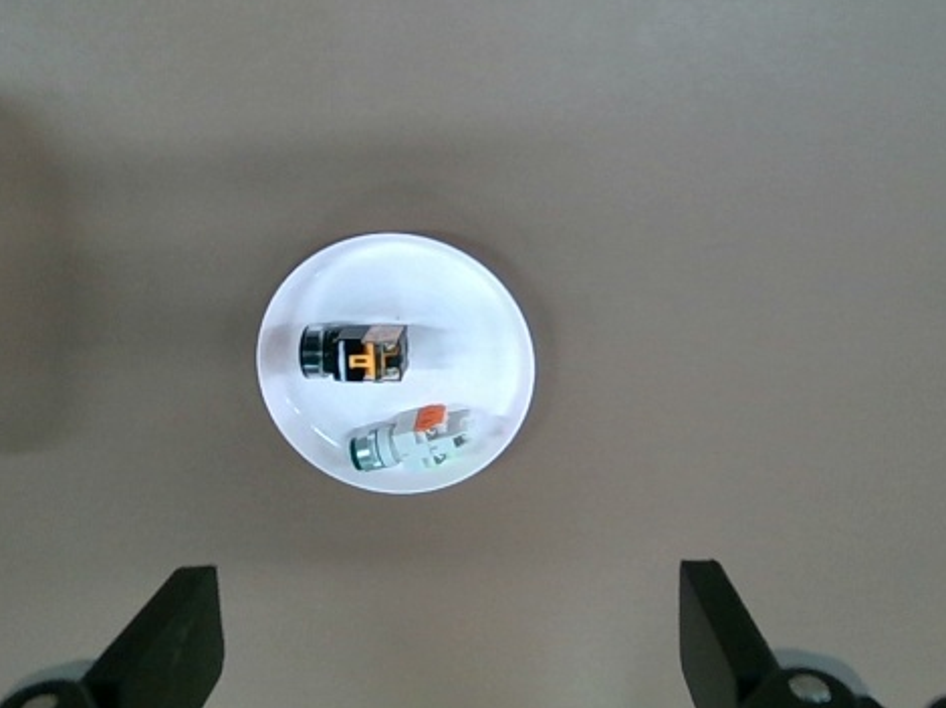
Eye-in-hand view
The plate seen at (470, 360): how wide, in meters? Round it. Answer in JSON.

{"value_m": 0.19}

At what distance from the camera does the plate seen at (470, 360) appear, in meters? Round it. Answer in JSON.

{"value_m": 0.53}

